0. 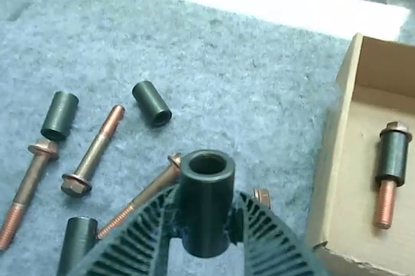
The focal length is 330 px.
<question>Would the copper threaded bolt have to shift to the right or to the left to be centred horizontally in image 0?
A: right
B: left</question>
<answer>A</answer>
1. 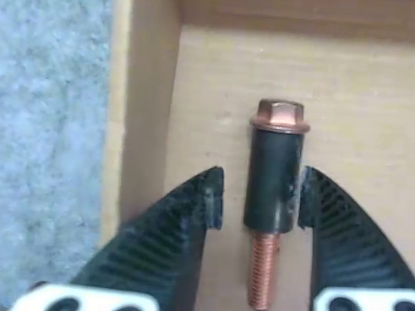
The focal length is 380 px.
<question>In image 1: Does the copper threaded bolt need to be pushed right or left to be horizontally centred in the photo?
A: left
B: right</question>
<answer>A</answer>
